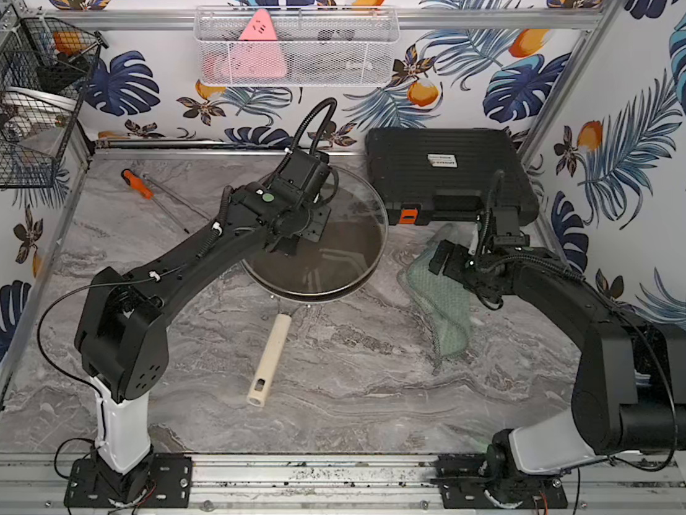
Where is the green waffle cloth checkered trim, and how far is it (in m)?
(445, 303), 0.944 m
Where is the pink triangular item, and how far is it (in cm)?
(257, 54), 93.4 cm
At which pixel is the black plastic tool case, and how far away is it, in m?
(428, 174), 1.113 m
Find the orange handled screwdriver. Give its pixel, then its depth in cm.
(128, 176), 116.1 cm
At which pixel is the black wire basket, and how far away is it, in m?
(9, 120), 0.852 m
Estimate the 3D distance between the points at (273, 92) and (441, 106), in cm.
42.5
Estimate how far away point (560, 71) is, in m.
1.071
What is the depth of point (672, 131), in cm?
79.3
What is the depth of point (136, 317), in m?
0.467
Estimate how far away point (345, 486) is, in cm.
76.7
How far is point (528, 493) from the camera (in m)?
0.697
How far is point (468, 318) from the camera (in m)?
0.939
